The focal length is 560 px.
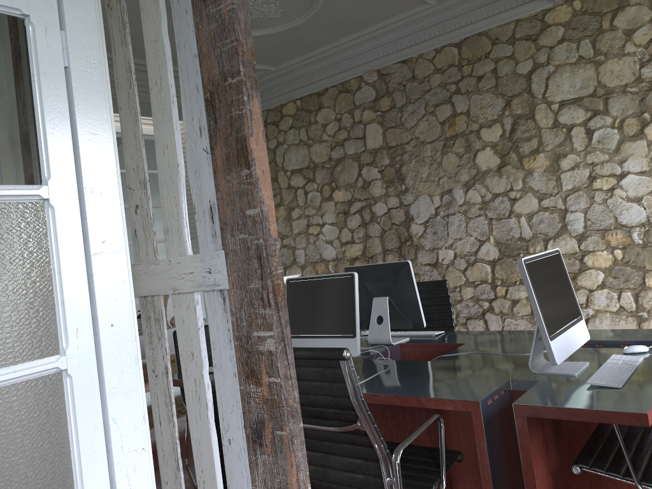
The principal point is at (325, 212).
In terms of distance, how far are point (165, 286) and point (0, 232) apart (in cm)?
64

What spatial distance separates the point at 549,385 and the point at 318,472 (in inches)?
36.6

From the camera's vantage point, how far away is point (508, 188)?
409 centimetres

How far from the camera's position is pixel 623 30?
3.59 metres

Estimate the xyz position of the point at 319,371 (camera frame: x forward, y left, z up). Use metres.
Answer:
(1.97, 0.02, -0.55)

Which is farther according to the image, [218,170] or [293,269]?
[293,269]

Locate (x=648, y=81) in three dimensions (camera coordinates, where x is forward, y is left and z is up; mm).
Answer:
(3516, -2011, 822)

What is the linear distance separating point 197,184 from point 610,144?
2.94m

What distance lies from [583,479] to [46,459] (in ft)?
7.71

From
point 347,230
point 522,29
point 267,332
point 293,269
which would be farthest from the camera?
point 293,269

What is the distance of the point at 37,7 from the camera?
1481 mm

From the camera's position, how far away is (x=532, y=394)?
2045 mm

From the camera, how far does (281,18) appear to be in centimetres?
398

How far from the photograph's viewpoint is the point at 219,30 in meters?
1.70

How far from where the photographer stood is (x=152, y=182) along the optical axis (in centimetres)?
517

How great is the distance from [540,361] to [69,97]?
2.07m

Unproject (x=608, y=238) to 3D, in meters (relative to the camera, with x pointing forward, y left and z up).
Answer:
(3.69, -1.85, -0.17)

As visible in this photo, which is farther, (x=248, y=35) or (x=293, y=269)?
(x=293, y=269)

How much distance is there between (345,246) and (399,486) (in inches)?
127

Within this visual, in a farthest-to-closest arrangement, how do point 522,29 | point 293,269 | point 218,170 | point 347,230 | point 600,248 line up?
point 293,269
point 347,230
point 522,29
point 600,248
point 218,170

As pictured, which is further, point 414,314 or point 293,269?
point 293,269

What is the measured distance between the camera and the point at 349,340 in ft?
9.21

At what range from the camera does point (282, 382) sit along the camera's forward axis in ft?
5.24
